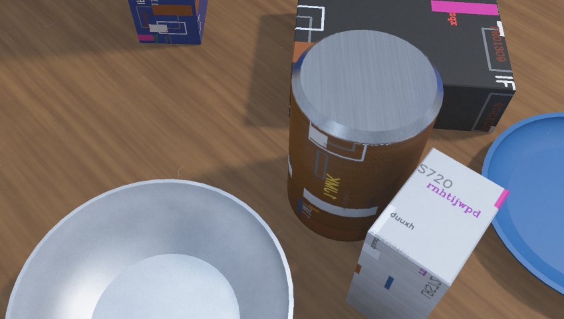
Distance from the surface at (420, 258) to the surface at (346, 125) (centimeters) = 7
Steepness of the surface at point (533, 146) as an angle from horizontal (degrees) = 23
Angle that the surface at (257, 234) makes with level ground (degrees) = 71
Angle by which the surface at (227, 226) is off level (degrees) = 52
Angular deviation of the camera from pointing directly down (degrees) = 34
